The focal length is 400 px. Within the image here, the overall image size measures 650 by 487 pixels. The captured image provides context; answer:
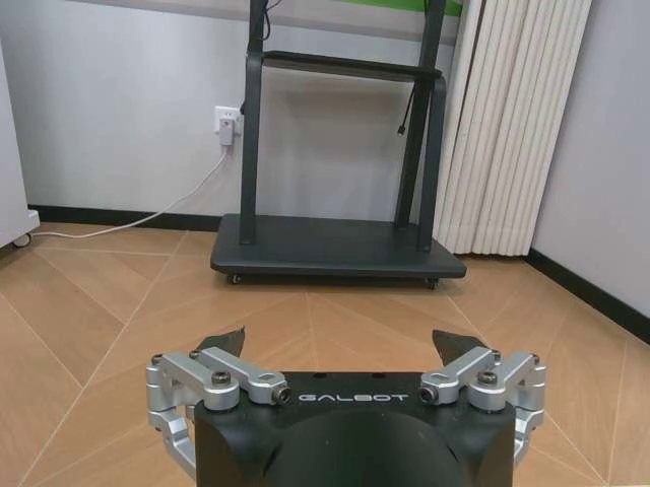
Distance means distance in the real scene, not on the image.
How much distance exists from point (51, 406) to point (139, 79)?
102.1 cm

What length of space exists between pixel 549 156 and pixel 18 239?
1.664 metres

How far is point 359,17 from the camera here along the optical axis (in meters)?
1.253

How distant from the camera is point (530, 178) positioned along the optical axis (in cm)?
132.3

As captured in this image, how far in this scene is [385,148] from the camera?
55.34 inches

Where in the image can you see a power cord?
[151,217]

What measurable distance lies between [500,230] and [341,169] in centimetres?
59.2

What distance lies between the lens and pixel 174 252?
124.0 centimetres

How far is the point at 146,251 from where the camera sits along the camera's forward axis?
1229 millimetres

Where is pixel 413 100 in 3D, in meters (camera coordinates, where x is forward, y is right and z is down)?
(1.253, 0.297, -0.462)

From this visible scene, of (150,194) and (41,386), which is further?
(150,194)

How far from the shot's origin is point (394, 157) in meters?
1.419

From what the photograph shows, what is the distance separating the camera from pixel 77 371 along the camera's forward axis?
700 millimetres

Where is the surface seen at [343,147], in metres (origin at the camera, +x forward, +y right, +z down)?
(1.390, 0.084, -0.347)

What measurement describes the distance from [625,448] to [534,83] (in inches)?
40.53

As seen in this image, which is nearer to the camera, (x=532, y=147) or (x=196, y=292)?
(x=196, y=292)

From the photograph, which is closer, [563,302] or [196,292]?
[196,292]

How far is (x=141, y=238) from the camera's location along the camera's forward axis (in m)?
1.316
